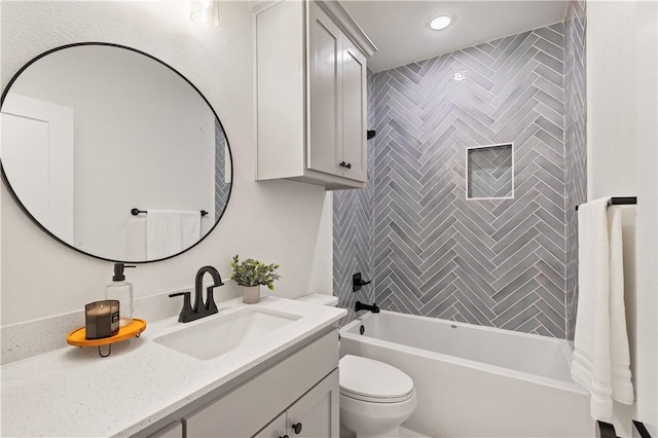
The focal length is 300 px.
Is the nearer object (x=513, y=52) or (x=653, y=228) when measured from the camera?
(x=653, y=228)

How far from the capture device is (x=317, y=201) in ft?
6.74

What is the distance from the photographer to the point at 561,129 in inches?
89.0

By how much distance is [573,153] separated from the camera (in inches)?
80.0

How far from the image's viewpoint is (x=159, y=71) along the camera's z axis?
121cm

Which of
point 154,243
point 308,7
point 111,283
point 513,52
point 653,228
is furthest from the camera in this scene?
point 513,52

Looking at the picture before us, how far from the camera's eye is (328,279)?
7.16 ft

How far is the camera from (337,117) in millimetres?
1686

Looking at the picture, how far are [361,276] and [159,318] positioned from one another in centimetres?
186

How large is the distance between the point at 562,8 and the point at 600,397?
8.02 ft

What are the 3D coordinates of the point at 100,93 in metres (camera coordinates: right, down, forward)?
(-0.80, -0.44, 1.05)

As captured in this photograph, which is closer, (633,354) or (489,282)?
(633,354)

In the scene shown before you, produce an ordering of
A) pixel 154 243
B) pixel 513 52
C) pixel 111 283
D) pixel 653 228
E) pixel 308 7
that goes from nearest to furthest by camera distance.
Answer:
pixel 653 228 → pixel 111 283 → pixel 154 243 → pixel 308 7 → pixel 513 52

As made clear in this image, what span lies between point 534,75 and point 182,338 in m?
2.93

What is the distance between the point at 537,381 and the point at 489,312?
90cm

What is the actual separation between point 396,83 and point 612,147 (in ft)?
6.62

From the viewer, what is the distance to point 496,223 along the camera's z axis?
2.50m

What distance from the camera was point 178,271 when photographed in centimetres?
125

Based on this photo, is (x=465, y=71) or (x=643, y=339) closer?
(x=643, y=339)

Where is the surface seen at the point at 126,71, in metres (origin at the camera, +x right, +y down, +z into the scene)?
(-0.75, -0.55, 1.11)

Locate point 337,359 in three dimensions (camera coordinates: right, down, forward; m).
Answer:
(0.04, 0.60, 1.27)

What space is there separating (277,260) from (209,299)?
0.53m

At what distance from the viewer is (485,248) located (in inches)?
99.7
